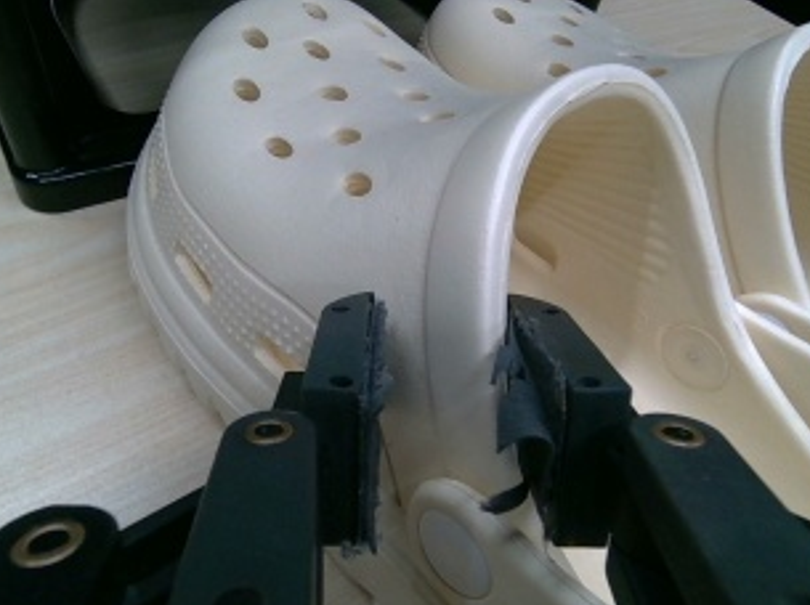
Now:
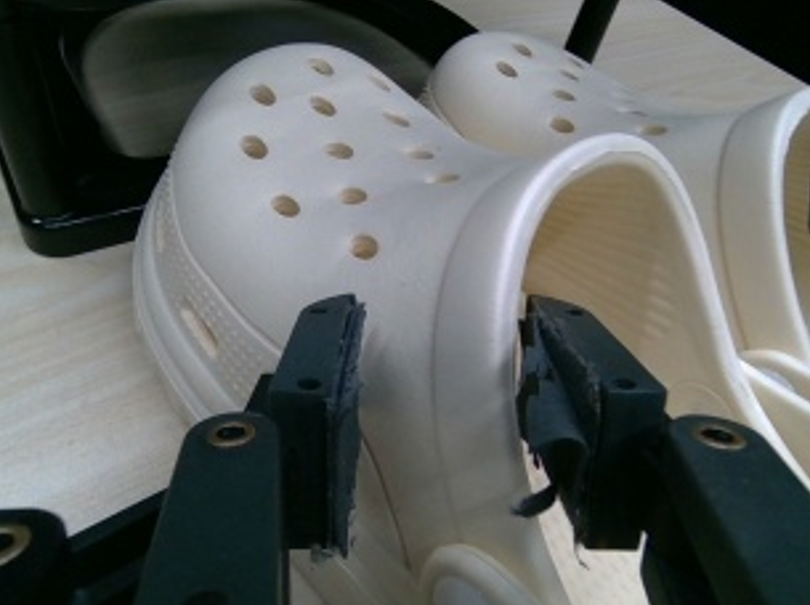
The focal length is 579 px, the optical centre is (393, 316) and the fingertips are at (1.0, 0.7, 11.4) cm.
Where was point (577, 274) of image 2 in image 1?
[573, 217]
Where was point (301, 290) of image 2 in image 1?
[294, 227]
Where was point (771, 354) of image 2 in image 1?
[767, 297]
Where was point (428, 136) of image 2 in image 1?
[424, 80]
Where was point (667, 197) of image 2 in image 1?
[666, 133]
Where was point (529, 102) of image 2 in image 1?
[527, 48]
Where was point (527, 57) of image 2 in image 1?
[526, 3]
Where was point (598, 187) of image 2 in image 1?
[596, 124]
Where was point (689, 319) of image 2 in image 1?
[685, 260]
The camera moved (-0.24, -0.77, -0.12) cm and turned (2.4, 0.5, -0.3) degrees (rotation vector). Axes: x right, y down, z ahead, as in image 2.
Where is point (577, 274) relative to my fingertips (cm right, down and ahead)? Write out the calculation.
Same point in image 1: (573, 217)
Lens distortion: small
Corrected for the turn = (573, 217) rotated by (-2.4, -0.5, 0.3) degrees = (567, 243)
Parallax in y = 243 - 274 = -31 px
Pixels from centre = 243 - 316 = -73 px
Depth = (focal length × move down - pixels from centre × move ahead) / parallax = (579 × (-0.77) - (-73) × (-0.12)) / (-31) = (-445.83 - 8.76) / (-31) = -454.59 / (-31) = 14.7 cm
Right of the camera = (x - centre x) × depth / focal length = (577 - 393) × 14.7 / 579 = 4.7 cm
Down from the camera = (y - centre y) × depth / focal length = (274 - 316) × 14.7 / 579 = -1.1 cm
From the fingertips = (right, down, depth) - fingertips = (4.7, -1.1, 14.7) - (1.0, 0.7, 11.4) = (3.7, -1.8, 3.3) cm
Between the fingers? no
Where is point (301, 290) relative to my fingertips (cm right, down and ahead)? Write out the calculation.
Same point in image 1: (294, 227)
Lens distortion: small
Corrected for the turn = (294, 227) rotated by (-2.4, -0.5, 0.3) degrees = (290, 251)
Parallax in y = 251 - 290 = -39 px
Pixels from centre = 251 - 316 = -65 px
Depth = (focal length × move down - pixels from centre × move ahead) / parallax = (579 × (-0.77) - (-65) × (-0.12)) / (-39) = (-445.83 - 7.8) / (-39) = -453.63 / (-39) = 11.6 cm
Right of the camera = (x - centre x) × depth / focal length = (301 - 393) × 11.6 / 579 = -1.8 cm
Down from the camera = (y - centre y) × depth / focal length = (290 - 316) × 11.6 / 579 = -0.5 cm
From the fingertips = (right, down, depth) - fingertips = (-1.8, -0.5, 11.6) - (1.0, 0.7, 11.4) = (-2.8, -1.2, 0.2) cm
Between the fingers? maybe
